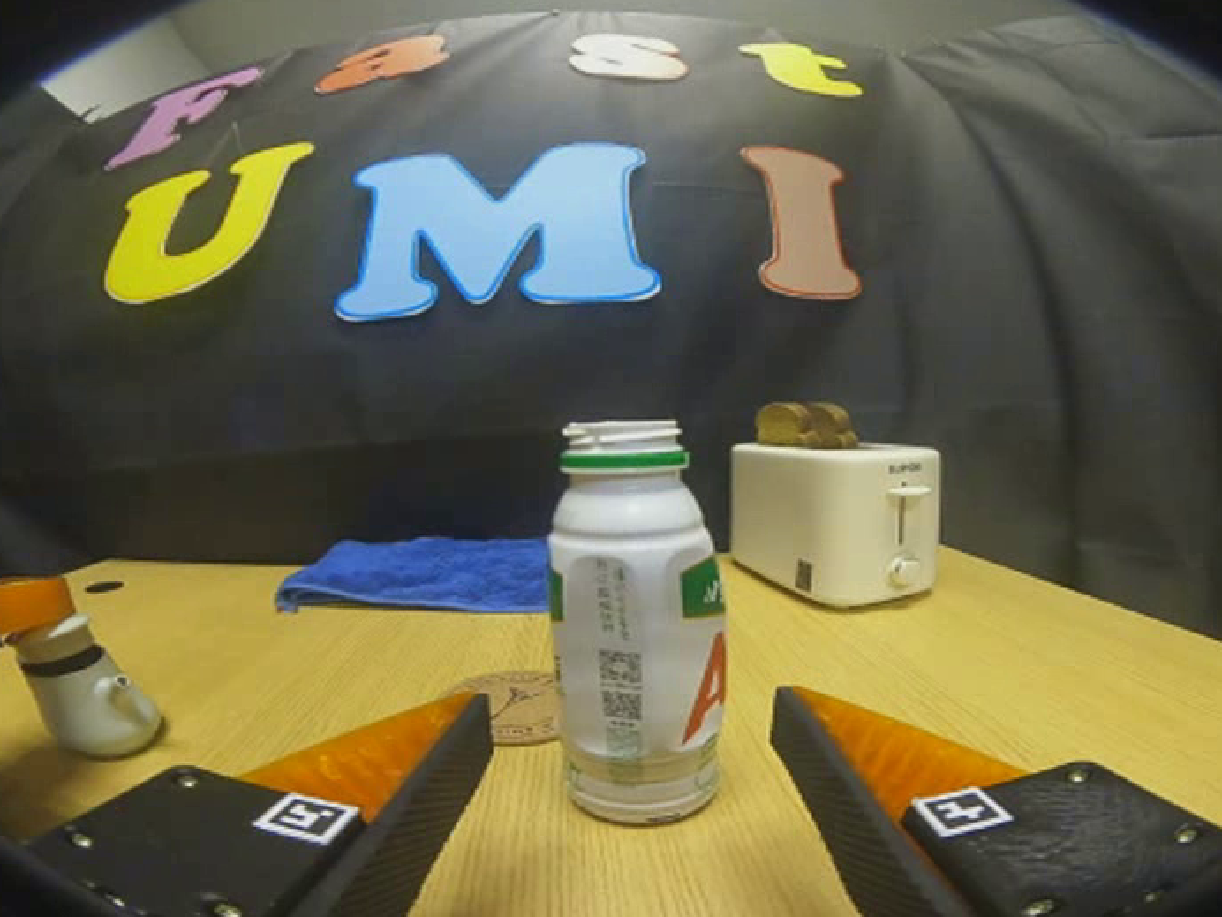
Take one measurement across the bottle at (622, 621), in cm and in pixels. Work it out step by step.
Real span: about 5.0 cm
Edge pixels: (552, 624), (723, 618)
Apparent span = sqrt((723 - 552)^2 + (624 - 618)^2) = 171 px
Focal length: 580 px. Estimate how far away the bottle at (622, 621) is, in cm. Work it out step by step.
Depth = focal length * real span / apparent span = 580 * 5.0 / 171 = 17.0 cm
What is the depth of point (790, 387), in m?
0.617
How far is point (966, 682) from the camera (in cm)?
27.7
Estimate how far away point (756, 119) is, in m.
0.539
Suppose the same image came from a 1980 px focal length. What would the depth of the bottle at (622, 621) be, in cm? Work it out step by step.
Depth = focal length * real span / apparent span = 1980 * 5.0 / 171 = 57.9 cm
